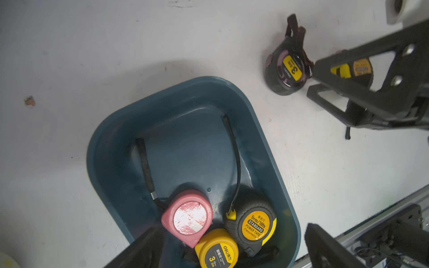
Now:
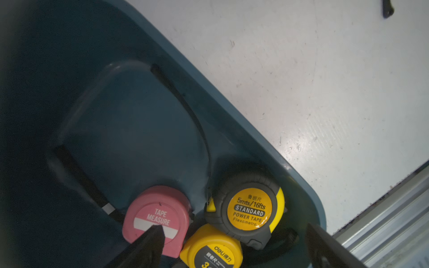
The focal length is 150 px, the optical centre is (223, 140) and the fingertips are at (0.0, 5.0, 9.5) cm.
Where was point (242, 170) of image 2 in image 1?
[260, 198]
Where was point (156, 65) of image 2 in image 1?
[227, 115]
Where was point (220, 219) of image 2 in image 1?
[236, 226]
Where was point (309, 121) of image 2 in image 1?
[297, 180]
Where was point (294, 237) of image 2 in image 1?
[276, 252]
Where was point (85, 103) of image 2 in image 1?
[169, 118]
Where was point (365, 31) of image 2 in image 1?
[335, 142]
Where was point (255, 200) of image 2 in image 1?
[261, 220]
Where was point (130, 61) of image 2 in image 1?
[212, 107]
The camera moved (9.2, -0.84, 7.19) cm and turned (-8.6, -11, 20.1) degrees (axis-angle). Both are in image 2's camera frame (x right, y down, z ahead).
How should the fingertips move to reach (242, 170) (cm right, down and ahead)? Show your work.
Same point in image 1: (260, 198)
Lens distortion: small
Without the rotation = (260, 198) rotated by (8.6, 11, -20.1) degrees = (305, 156)
Disparity in x = 305 − 242 = 63 px
Pixels from centre = 305 − 223 = 82 px
Depth = (focal length × move right − pixels from centre × move ahead) ÷ disparity = (150 × 9.2 − 82 × 7.19) ÷ 63 = (1380 − 589.58) ÷ 63 = 790.42 ÷ 63 = 12.5 cm
Right of the camera ≈ 1.5 cm
Down from the camera ≈ 2.3 cm
From the fingertips = (right, down, depth) − fingertips = (1.5, 2.3, 12.5) − (0.0, 5.0, 9.5) = (1.5, -2.7, 3.0) cm
Between the fingers? no
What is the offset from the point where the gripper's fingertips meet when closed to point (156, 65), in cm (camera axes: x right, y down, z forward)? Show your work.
Same point in image 1: (227, 115)
Lens distortion: small
Without the rotation = (227, 115) rotated by (8.6, 11, -20.1) degrees = (243, 86)
Disparity in x = 243 − 156 = 87 px
Pixels from centre = 243 − 223 = 20 px
Depth = (focal length × move right − pixels from centre × move ahead) ÷ disparity = (150 × 9.2 − 20 × 7.19) ÷ 87 = (1380 − 143.8) ÷ 87 = 1236.2 ÷ 87 = 14.2 cm
Right of the camera ≈ -6.4 cm
Down from the camera ≈ -6.7 cm
From the fingertips = (right, down, depth) − fingertips = (-6.4, -6.7, 14.2) − (0.0, 5.0, 9.5) = (-6.4, -11.7, 4.7) cm
Between the fingers? no
